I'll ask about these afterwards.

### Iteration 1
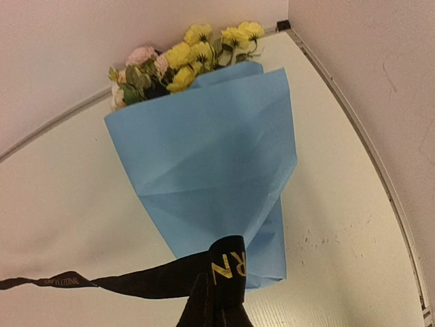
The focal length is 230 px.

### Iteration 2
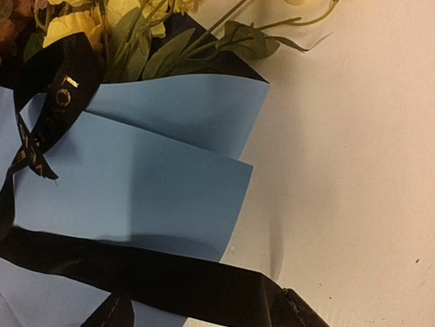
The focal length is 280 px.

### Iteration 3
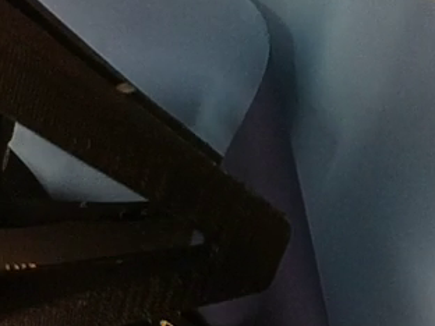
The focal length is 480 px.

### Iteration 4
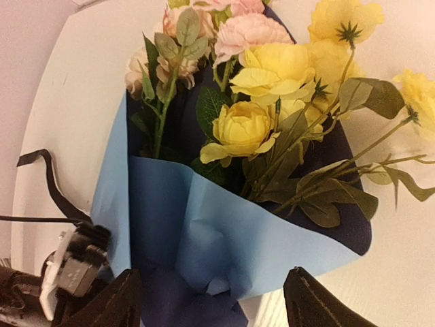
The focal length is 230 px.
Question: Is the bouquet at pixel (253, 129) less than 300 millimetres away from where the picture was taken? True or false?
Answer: true

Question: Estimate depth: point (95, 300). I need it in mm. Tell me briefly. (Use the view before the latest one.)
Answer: Approximately 78 millimetres.

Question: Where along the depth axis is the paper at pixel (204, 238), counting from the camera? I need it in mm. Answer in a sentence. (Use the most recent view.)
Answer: That's 166 millimetres.

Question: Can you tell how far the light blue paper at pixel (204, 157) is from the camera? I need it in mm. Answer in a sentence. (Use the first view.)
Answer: The light blue paper at pixel (204, 157) sits about 317 millimetres away.

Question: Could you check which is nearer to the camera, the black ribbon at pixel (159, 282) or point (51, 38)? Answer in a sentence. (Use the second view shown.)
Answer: The black ribbon at pixel (159, 282) is nearer.

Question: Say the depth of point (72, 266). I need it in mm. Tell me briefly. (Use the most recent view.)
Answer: Approximately 119 millimetres.

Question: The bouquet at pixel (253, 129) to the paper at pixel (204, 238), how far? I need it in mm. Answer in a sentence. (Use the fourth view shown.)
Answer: It comes to 86 millimetres.

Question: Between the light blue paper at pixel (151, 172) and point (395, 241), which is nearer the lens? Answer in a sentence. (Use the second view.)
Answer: That's the light blue paper at pixel (151, 172).

